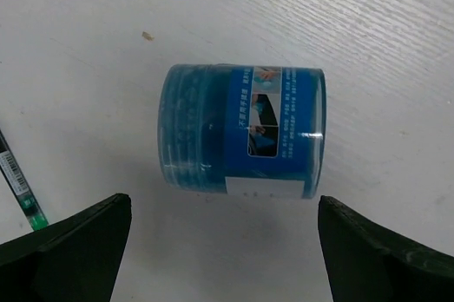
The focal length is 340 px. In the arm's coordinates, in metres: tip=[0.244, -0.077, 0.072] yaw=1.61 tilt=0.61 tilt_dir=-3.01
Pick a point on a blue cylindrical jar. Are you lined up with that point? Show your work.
Blue cylindrical jar: at (241, 138)
Where the gripper would land if it went straight down: (224, 195)
Offset right in the image ≈ 0.009 m
Offset up in the image ≈ 0.029 m
Image right, in the arm's axes = (cos(yaw), sin(yaw)) = (cos(1.61), sin(1.61)) = (-0.039, 0.999)
Image up, in the arm's axes = (-sin(yaw), cos(yaw)) = (-0.999, -0.039)
Move = offset right × image right + offset up × image up = 0.009 × (-0.039, 0.999) + 0.029 × (-0.999, -0.039) = (-0.029, 0.008) m
Target = tip + move = (0.244, -0.077) + (-0.029, 0.008) = (0.215, -0.069) m
Distance to move = √((-0.029)² + 0.008²) = 0.030 m
Lined up (within 0.02 m)? 0.030 ≥ 0.02, so no
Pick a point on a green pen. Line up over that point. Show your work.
Green pen: at (3, 161)
Where the gripper would land if it went straight down: (224, 195)
Offset right in the image ≈ -0.152 m
Offset up in the image ≈ -0.003 m
Image right, in the arm's axes = (cos(yaw), sin(yaw)) = (cos(1.61), sin(1.61)) = (-0.039, 0.999)
Image up, in the arm's axes = (-sin(yaw), cos(yaw)) = (-0.999, -0.039)
Move = offset right × image right + offset up × image up = -0.152 × (-0.039, 0.999) + (-0.003) × (-0.999, -0.039) = (0.009, -0.152) m
Target = tip + move = (0.244, -0.077) + (0.009, -0.152) = (0.253, -0.229) m
Distance to move = √(0.009² + (-0.152)²) = 0.152 m
Lined up before the move (within 0.02 m)? 0.152 ≥ 0.02, so no
